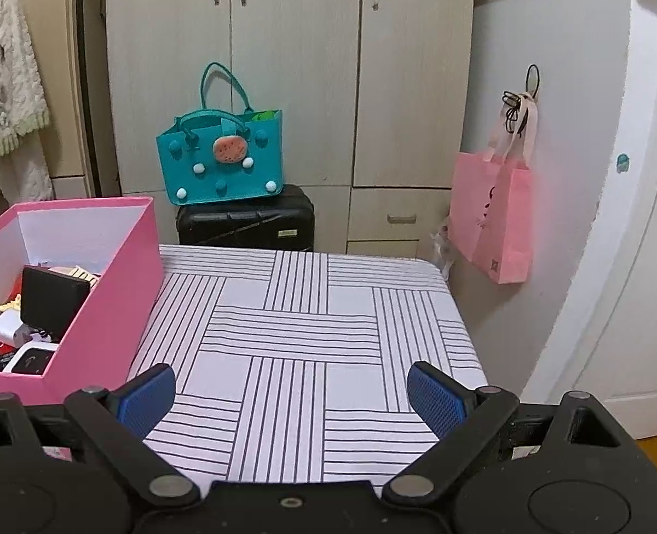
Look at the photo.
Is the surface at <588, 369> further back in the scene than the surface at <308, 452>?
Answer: yes
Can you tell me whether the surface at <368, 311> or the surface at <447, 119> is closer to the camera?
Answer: the surface at <368, 311>
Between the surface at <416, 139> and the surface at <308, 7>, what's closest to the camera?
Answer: the surface at <308, 7>
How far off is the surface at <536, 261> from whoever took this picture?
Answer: about 32.9 in
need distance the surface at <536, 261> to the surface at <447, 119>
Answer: about 22.2 in
